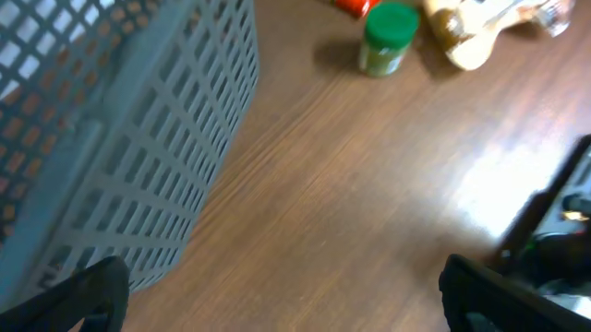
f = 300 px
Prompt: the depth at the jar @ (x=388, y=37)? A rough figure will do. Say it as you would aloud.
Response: thirty-eight centimetres

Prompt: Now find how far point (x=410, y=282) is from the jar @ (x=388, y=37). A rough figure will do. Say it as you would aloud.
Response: thirty-one centimetres

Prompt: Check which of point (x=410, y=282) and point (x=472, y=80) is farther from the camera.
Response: point (x=472, y=80)

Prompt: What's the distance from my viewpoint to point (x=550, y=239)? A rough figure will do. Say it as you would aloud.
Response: thirty-two centimetres

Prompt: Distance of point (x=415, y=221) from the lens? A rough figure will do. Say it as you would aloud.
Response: thirty-nine centimetres

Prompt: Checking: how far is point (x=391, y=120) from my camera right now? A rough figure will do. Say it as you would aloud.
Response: forty-four centimetres

